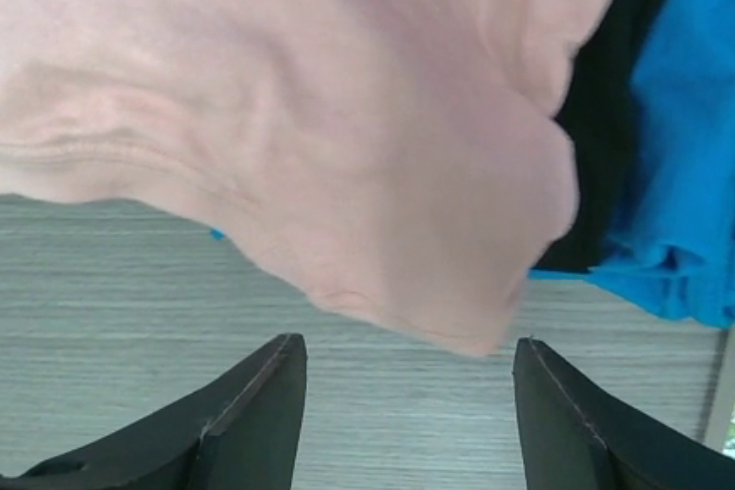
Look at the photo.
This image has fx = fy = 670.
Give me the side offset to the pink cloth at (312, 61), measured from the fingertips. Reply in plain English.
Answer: Roughly 0.027 m to the left for the pink cloth at (312, 61).
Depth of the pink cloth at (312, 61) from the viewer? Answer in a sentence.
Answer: The depth is 0.183 m.
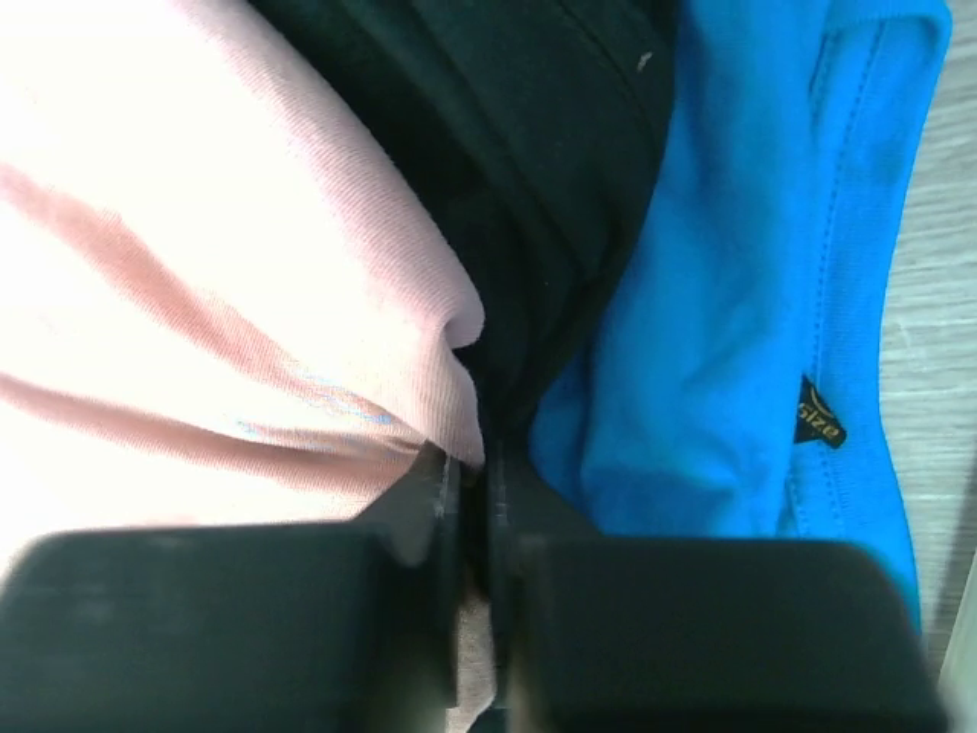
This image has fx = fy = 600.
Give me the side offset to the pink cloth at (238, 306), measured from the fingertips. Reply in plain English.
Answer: Roughly 0.049 m to the left for the pink cloth at (238, 306).
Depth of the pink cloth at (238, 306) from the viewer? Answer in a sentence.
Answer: The depth is 0.122 m.
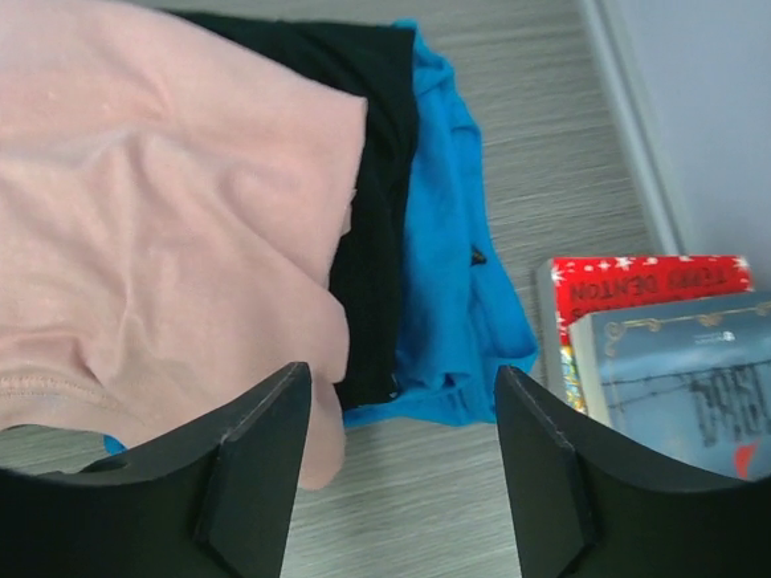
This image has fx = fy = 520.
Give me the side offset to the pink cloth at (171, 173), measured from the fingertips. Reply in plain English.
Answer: Roughly 0.100 m to the left for the pink cloth at (171, 173).
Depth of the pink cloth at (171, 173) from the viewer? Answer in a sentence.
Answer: The depth is 0.221 m.
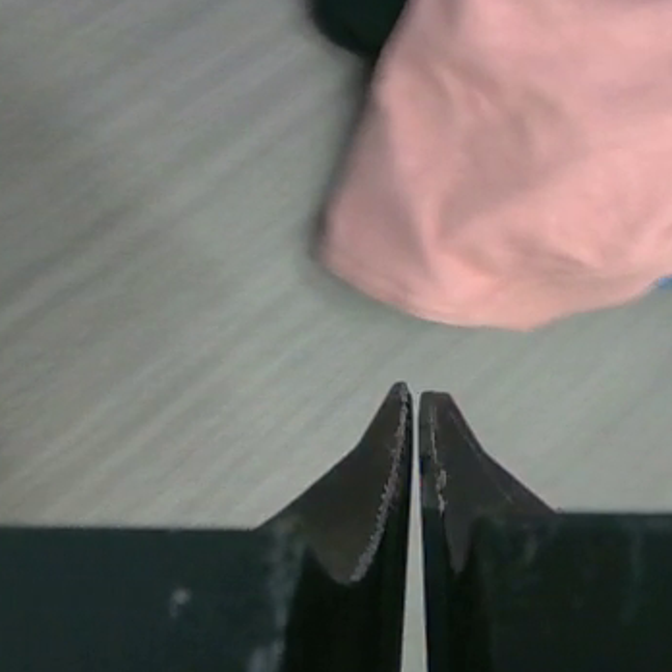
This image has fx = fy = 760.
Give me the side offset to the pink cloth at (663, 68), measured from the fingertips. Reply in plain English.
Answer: Roughly 0.088 m to the right for the pink cloth at (663, 68).
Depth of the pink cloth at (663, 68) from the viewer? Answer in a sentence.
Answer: The depth is 0.277 m.
